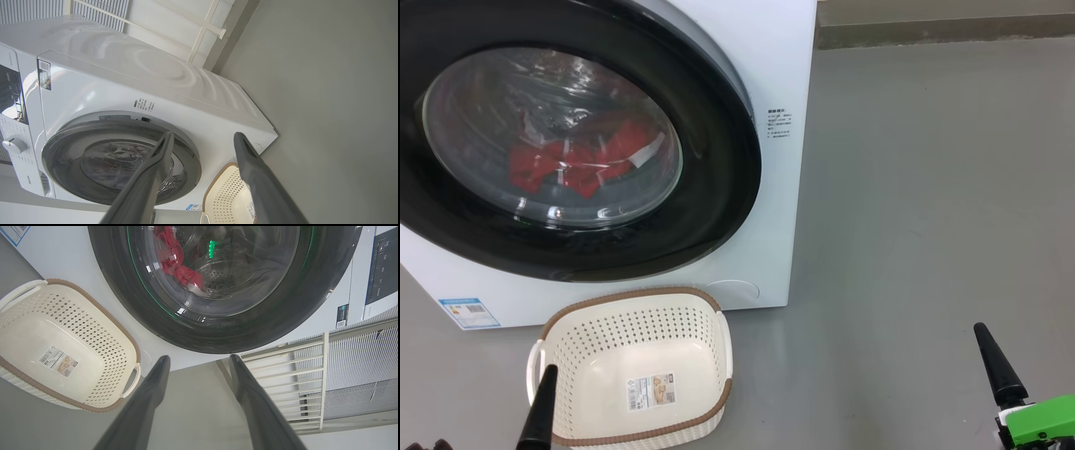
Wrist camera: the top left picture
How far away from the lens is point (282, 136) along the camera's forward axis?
56.1 centimetres

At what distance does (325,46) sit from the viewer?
488 millimetres

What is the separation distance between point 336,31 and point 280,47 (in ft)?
0.741

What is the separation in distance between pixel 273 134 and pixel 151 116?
417 millimetres

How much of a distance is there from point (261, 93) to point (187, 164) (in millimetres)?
485

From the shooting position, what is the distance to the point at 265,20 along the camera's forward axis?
82.8cm

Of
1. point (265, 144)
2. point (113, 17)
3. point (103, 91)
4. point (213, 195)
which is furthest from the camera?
point (113, 17)

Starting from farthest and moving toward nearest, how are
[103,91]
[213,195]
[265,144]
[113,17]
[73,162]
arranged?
[113,17] > [213,195] > [265,144] > [73,162] > [103,91]

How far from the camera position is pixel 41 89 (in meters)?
0.331

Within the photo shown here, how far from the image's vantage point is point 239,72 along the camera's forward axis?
93.9 centimetres

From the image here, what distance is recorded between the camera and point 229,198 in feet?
2.245

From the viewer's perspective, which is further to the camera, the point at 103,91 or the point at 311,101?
the point at 311,101

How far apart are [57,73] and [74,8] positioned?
1068mm

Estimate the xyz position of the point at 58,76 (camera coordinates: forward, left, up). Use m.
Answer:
(0.320, 0.301, 0.106)

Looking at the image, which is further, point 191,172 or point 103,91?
point 191,172

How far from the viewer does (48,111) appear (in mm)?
367

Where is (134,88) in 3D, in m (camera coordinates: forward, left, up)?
(0.366, 0.153, 0.088)

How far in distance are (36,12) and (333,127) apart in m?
1.690

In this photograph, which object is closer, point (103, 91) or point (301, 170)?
point (103, 91)

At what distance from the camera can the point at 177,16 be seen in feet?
3.590

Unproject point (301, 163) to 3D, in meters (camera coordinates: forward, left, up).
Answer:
(0.472, -0.324, -0.119)

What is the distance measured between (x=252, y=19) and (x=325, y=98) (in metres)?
0.793

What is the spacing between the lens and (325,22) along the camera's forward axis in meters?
0.506
